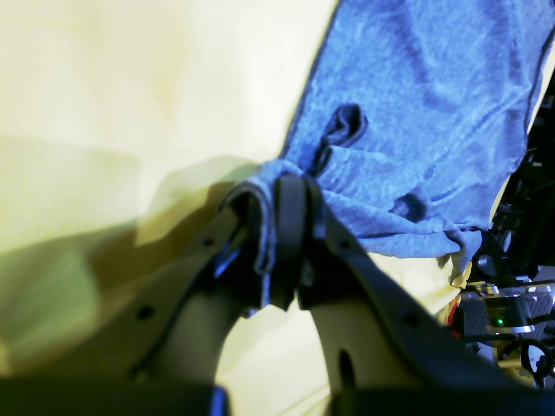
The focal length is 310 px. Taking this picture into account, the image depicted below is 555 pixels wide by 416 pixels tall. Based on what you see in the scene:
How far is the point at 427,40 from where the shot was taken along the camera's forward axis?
0.566 feet

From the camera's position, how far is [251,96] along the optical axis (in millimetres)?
101

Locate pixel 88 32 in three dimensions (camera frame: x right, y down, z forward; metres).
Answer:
(-0.040, -0.037, 0.066)

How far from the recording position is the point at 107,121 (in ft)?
0.244

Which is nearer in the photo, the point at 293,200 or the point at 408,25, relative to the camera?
the point at 293,200

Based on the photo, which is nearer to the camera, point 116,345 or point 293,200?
point 116,345

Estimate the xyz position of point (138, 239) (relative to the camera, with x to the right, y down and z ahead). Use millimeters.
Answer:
(-39, 9, 90)

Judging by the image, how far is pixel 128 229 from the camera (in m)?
0.087

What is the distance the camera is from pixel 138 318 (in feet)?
0.198

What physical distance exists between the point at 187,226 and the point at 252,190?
0.025 m

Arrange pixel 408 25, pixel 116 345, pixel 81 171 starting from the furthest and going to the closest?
pixel 408 25 > pixel 81 171 > pixel 116 345

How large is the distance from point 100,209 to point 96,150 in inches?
0.59

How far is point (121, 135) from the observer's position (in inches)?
3.05

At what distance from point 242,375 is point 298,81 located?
0.439ft

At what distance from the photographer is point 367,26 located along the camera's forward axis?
0.133m

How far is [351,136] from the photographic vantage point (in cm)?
12.4

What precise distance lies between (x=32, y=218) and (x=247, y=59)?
0.231ft

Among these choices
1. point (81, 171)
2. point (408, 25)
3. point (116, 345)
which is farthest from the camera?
point (408, 25)

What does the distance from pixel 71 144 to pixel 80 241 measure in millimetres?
24

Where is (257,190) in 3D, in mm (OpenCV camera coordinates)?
(-6, -5, 93)

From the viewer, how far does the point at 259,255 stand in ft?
0.288

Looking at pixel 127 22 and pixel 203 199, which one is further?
pixel 203 199
